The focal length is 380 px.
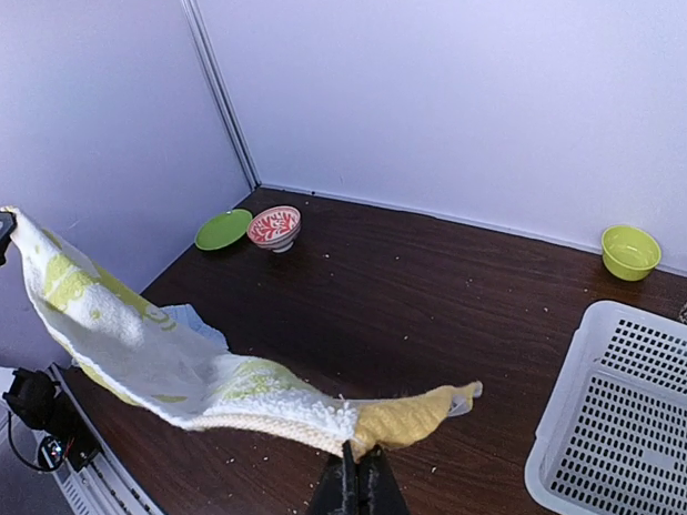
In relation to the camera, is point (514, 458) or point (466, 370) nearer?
point (514, 458)

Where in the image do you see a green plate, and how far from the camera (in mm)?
[223, 228], 880 mm

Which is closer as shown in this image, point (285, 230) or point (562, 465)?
point (562, 465)

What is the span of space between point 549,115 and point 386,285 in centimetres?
39.7

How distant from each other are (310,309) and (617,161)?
0.576 m

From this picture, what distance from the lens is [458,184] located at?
2.297 ft

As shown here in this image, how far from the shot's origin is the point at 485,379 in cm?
46.5

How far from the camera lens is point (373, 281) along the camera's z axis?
65.1 centimetres

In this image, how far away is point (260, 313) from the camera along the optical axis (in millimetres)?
651

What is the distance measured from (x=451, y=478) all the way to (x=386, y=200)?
0.599 metres

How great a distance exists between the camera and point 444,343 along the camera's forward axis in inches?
20.72

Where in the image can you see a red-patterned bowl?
(274, 226)

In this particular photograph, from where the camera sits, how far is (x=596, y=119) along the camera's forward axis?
464 millimetres

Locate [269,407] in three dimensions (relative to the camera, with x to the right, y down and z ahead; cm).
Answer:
(-1.9, 3.8, 9.0)

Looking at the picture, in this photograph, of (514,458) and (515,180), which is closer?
(514,458)

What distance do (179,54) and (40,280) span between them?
31.96 inches

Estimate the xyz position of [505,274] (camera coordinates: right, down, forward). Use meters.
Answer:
(0.273, 0.029, 0.594)

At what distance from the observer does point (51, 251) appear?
0.541ft

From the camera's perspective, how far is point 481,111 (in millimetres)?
578
